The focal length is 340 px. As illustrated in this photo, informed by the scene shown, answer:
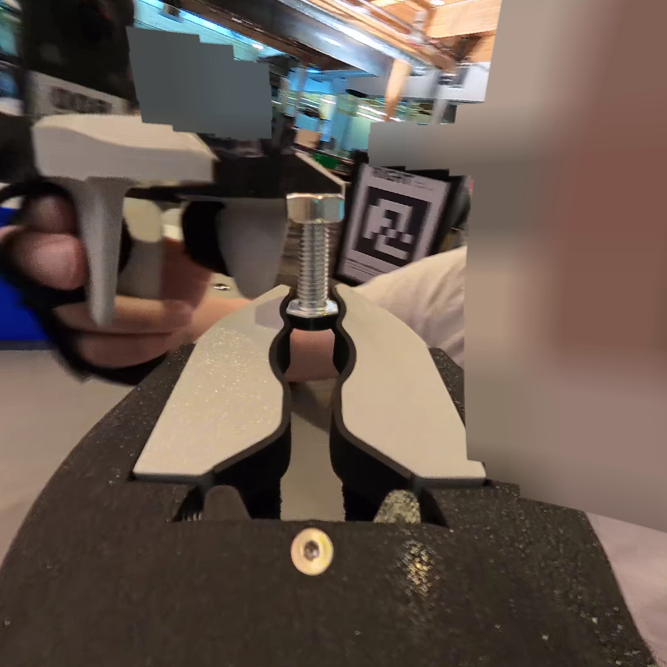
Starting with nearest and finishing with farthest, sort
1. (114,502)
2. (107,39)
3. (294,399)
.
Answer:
(114,502)
(107,39)
(294,399)

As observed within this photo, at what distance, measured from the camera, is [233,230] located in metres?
0.15

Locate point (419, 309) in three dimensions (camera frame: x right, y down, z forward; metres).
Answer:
(0.088, -0.026, 0.358)

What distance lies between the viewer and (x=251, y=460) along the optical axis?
6.8 centimetres

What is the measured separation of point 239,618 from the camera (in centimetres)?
4.5

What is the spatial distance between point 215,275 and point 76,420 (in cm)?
42.0

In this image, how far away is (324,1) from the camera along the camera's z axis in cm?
448.4

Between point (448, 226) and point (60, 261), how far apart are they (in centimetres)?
69.9

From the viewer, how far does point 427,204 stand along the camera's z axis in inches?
27.61

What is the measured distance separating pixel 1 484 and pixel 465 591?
1.214 ft

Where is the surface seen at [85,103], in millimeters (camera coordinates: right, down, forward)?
(-123, -114, 156)

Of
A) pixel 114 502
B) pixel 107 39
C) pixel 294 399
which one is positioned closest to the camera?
pixel 114 502

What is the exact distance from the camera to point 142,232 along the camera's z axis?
15.1 centimetres

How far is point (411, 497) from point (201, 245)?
0.14m

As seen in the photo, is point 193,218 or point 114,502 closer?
point 114,502

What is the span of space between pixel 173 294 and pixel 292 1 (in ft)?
20.53

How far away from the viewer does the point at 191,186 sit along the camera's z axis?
14.1 centimetres

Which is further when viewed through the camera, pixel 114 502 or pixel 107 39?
pixel 107 39

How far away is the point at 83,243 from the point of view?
0.348 feet

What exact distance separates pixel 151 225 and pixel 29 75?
81 mm

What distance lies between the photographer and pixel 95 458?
64 millimetres

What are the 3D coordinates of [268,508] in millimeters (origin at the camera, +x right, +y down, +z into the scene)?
(-60, 157, 321)
